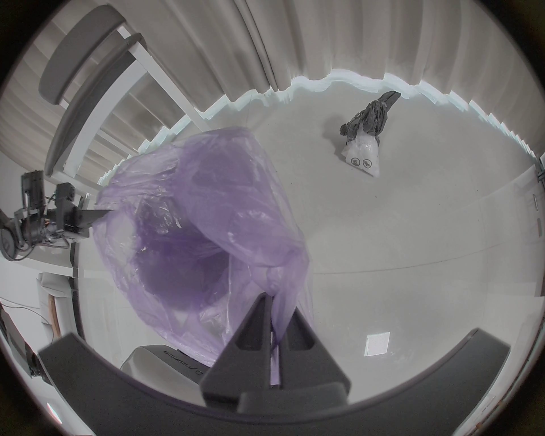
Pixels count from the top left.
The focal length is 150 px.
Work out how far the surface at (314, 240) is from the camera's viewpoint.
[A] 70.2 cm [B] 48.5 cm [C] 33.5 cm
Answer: C
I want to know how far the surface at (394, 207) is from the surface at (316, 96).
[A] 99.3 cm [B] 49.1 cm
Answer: B
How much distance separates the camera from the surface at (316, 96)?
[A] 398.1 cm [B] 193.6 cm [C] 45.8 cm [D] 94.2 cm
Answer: C
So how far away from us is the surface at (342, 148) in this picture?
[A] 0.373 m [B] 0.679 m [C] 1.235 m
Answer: A
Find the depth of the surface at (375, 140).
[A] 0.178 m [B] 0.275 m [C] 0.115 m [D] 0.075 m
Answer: B
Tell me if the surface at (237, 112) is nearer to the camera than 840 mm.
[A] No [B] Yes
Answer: B
